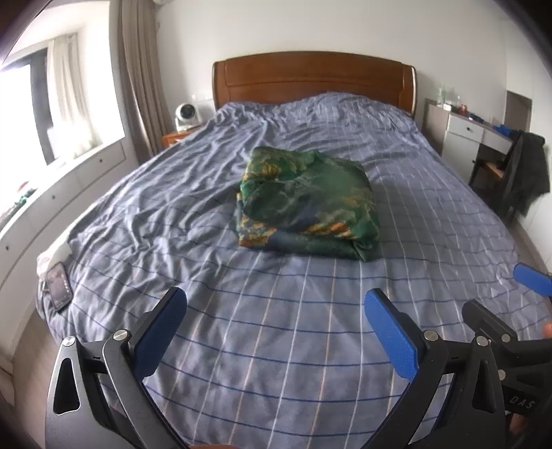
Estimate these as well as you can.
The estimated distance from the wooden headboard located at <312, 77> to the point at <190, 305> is 71.6 in.
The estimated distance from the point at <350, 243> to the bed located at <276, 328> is 7.8 in.
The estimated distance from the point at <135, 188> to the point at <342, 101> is 54.3 in.
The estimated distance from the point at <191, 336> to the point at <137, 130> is 90.1 in.
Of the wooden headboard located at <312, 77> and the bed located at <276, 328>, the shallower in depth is the bed.
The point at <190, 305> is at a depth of 12.4 in.
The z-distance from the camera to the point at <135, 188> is 26.3 in.
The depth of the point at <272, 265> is 14.2 in.
